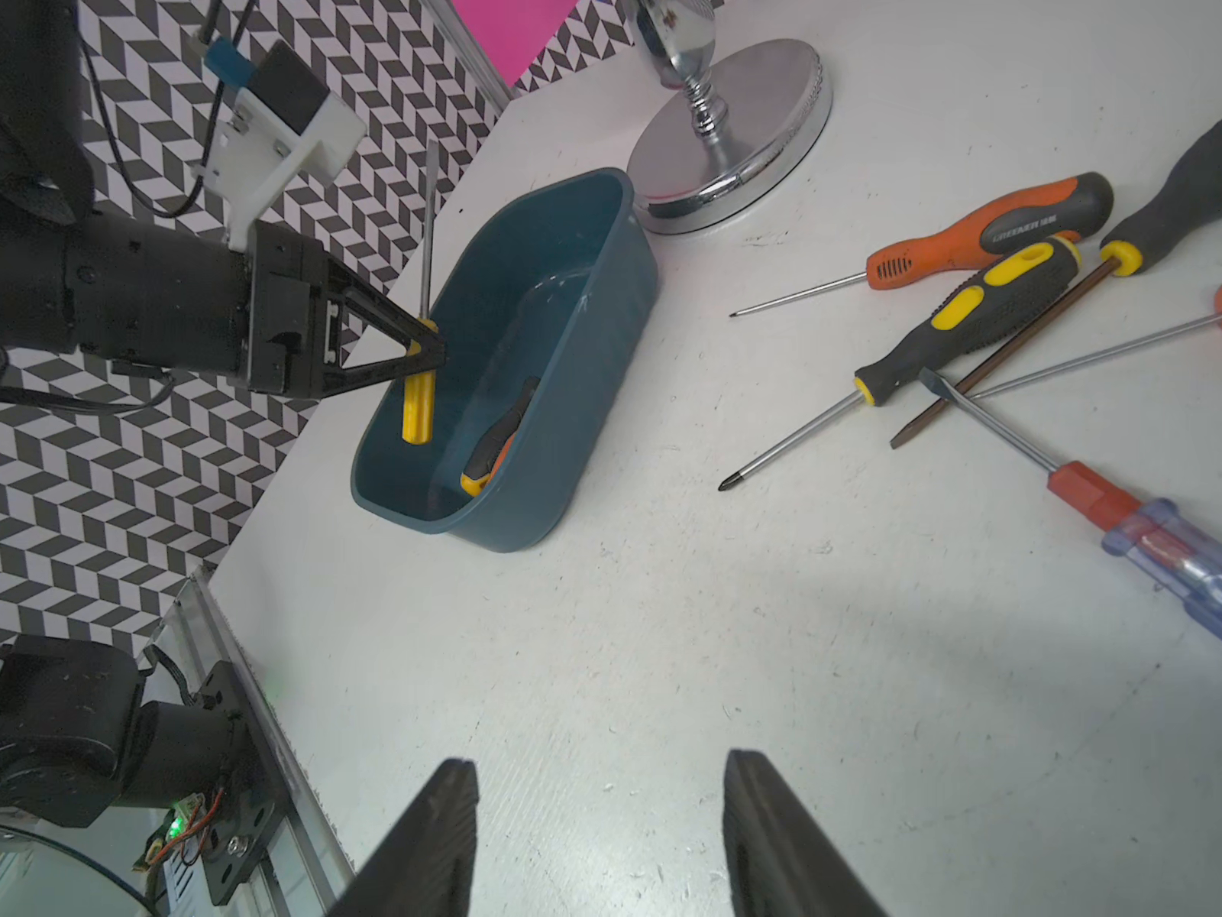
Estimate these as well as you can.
Q: How long do you think the teal storage box is?
A) 13.4 cm
B) 23.2 cm
C) 40.2 cm
A: B) 23.2 cm
Q: I want to know how far the teal storage box seen at (547, 297) is from the screwdriver seen at (1061, 208).
A) 13.6 cm
B) 29.4 cm
A: B) 29.4 cm
Q: Ranking the teal storage box and the screwdriver seen at (1061, 208) by distance from the camera, which comes out farther?
A) the screwdriver
B) the teal storage box
A: B) the teal storage box
